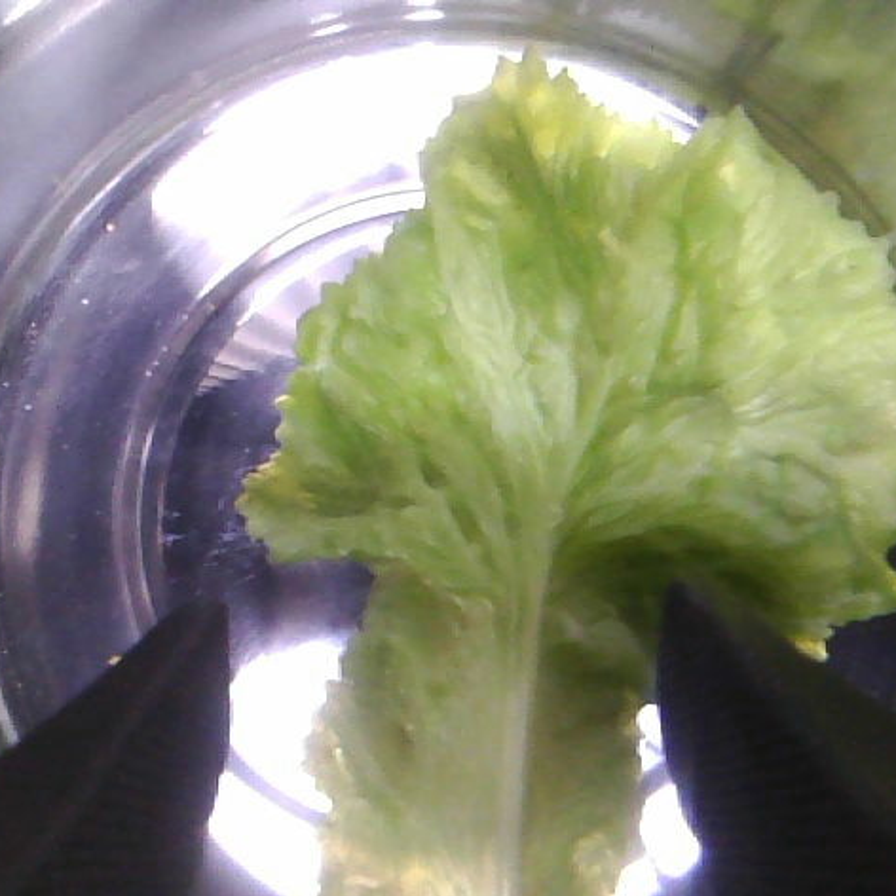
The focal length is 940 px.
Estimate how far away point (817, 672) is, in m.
0.094
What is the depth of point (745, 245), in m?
0.123
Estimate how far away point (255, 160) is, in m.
0.167
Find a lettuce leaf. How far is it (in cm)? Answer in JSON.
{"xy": [612, 420], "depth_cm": 12.5}
